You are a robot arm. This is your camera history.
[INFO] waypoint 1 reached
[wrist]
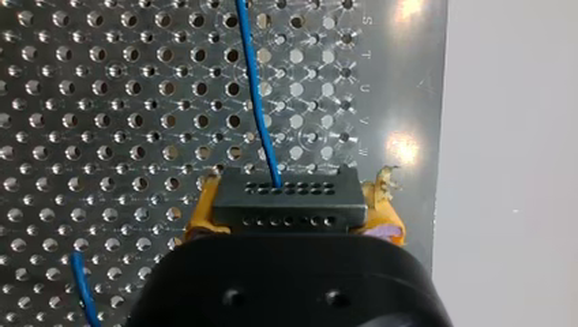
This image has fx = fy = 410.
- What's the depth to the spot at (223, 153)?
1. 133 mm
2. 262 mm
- 2
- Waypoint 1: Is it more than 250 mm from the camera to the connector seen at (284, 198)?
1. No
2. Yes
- 1
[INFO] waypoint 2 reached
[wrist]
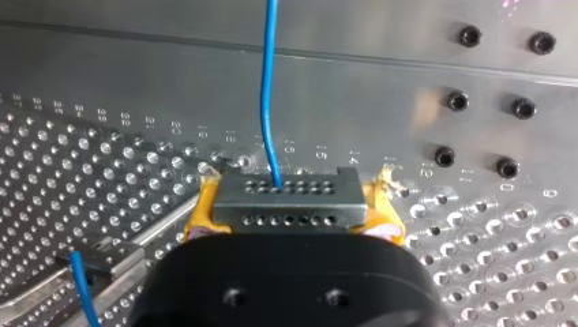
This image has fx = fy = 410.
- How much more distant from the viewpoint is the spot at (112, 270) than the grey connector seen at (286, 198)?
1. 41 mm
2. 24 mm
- 1
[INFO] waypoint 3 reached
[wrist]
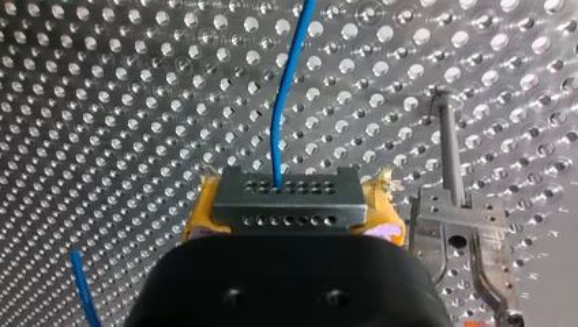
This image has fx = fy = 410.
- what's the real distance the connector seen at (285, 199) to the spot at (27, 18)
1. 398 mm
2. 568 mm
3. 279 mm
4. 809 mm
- 3
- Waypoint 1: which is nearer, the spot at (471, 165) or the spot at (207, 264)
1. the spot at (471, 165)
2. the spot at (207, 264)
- 2
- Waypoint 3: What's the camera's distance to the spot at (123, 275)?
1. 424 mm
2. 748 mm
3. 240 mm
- 1
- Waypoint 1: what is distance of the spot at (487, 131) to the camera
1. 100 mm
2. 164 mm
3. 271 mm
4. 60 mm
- 3
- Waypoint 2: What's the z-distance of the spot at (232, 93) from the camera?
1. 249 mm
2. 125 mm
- 1
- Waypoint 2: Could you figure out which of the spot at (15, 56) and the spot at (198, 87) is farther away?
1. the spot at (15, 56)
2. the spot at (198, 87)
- 1
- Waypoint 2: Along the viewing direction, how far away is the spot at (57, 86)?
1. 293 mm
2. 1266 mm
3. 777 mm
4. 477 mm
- 1
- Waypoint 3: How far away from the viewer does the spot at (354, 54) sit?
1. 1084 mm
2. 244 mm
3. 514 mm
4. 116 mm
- 2
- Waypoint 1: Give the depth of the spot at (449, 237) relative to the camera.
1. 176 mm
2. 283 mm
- 2
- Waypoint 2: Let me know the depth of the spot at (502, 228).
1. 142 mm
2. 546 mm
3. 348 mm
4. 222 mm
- 4
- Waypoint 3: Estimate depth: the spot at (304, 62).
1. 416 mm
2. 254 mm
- 2
